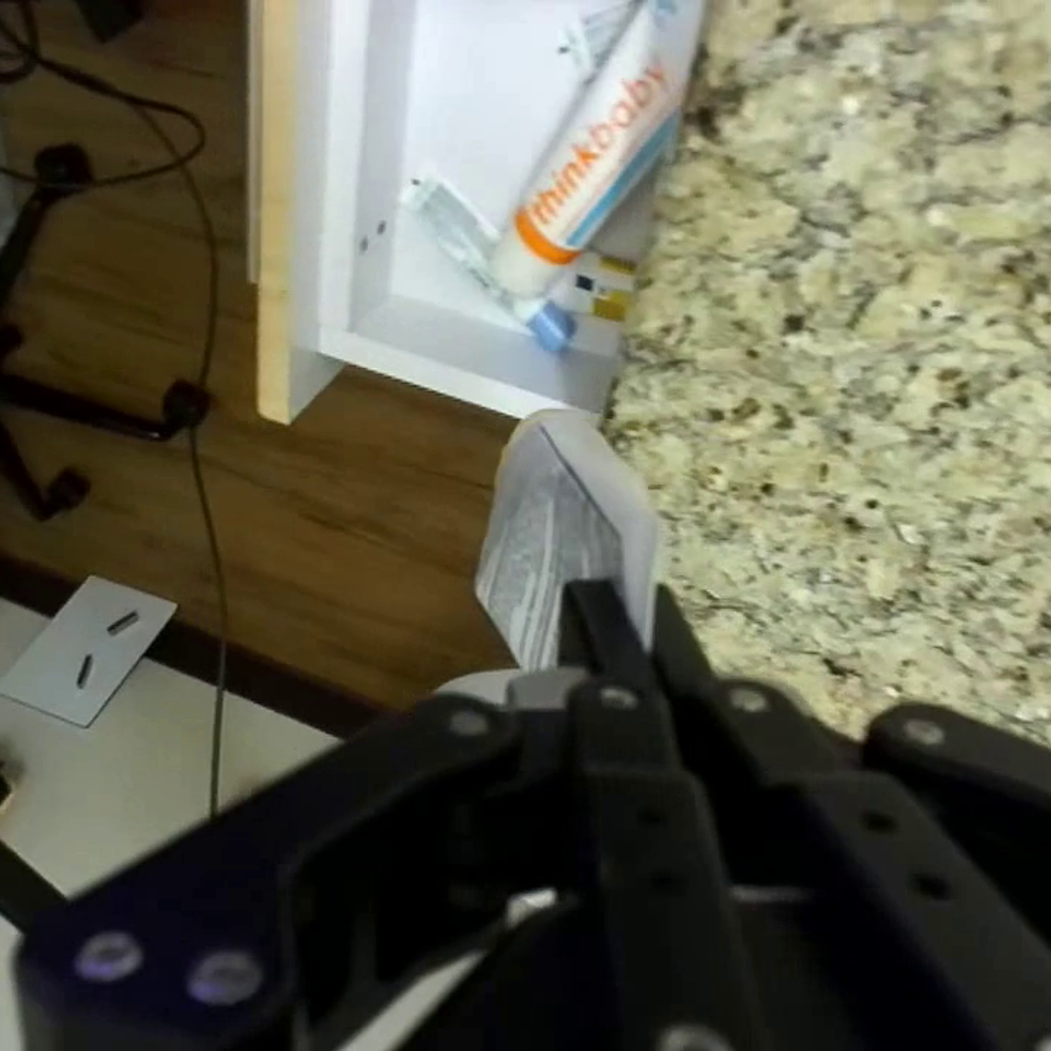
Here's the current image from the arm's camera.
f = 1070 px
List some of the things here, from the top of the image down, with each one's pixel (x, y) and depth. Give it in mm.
white drawer: [353, 101]; 471 mm
white sunscreen tube: [625, 118]; 438 mm

